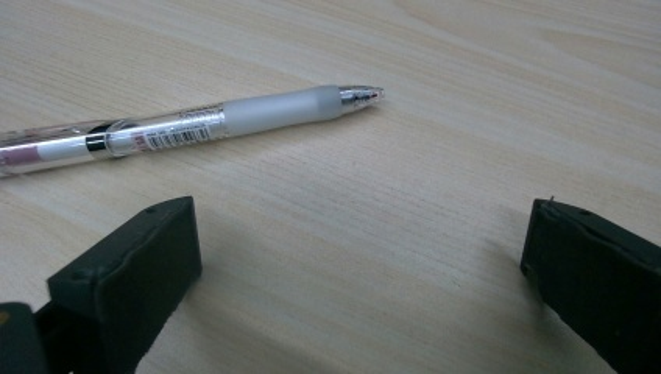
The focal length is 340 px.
Please estimate how far the point at (432, 293) lies from the point at (175, 78). Answer in centimetres. Return JSON.
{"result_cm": 12}
Quick one: depth of the point at (169, 16)? Answer in centimetres. Return JSON.
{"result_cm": 15}
what depth is the pen at (187, 127) at
Answer in centimetres. Return JSON.
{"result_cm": 11}
What's the depth of the point at (574, 306) in this frame? Answer in centimetres. Return JSON.
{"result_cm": 7}
Between the point at (387, 232) and the point at (131, 237), what's closest to the camera? Return JSON.
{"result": "point at (131, 237)"}
ok so the point at (52, 159) and the point at (175, 78), which one is further away from the camera in this shot
Return JSON.
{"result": "point at (175, 78)"}
Given 5 centimeters, is the point at (432, 293) nearer the camera than that? Return JSON.
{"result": false}
How far would I have to move to get from the point at (131, 237) to the pen at (187, 127) in a straight line? Answer in centimetres. Return JSON.
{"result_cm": 6}
